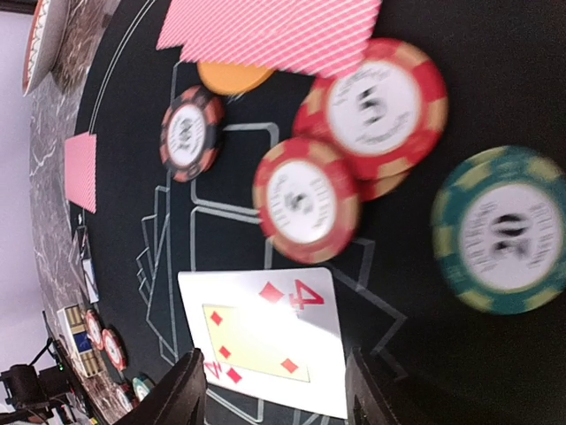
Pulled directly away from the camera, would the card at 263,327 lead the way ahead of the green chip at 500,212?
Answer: yes
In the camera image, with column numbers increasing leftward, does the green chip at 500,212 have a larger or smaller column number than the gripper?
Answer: smaller
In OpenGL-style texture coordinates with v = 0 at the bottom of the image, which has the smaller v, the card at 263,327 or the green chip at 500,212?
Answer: the card
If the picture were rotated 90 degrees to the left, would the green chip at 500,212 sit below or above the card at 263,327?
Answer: above
